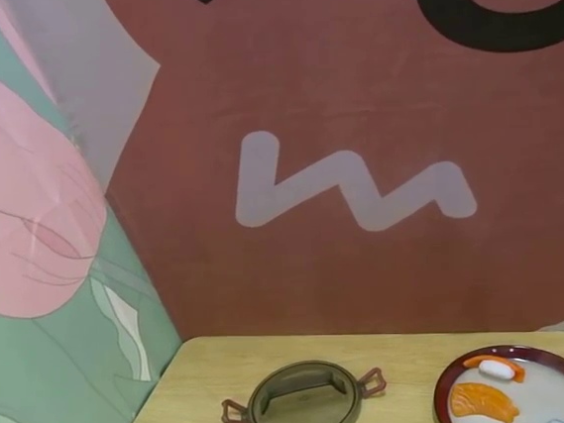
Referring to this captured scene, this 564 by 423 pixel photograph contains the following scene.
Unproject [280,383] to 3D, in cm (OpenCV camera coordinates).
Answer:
(-0.3, 24.1, 58.1)

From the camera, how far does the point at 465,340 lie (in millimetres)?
615

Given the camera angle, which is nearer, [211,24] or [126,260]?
[211,24]

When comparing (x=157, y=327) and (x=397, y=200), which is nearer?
(x=397, y=200)

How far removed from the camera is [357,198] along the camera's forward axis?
55.5 centimetres

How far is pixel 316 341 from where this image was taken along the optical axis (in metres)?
0.696

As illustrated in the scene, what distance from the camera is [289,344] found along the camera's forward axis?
2.329ft

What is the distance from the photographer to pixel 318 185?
0.565 meters

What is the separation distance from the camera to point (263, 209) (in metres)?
0.600

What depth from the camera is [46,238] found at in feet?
1.738

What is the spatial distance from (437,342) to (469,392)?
12.1cm

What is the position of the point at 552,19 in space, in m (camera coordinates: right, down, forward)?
(0.241, -0.192, 0.405)

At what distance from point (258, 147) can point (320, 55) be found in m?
0.131

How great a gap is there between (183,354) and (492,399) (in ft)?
1.515

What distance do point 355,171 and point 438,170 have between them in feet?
0.310

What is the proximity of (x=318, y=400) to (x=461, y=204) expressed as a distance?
32.0 cm

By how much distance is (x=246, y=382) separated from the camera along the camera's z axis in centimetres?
65.1

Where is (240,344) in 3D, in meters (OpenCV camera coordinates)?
(-0.063, 0.228, 0.729)

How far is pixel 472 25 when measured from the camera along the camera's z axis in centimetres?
42.4

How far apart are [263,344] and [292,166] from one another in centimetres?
32.6

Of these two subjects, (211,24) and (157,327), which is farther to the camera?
(157,327)
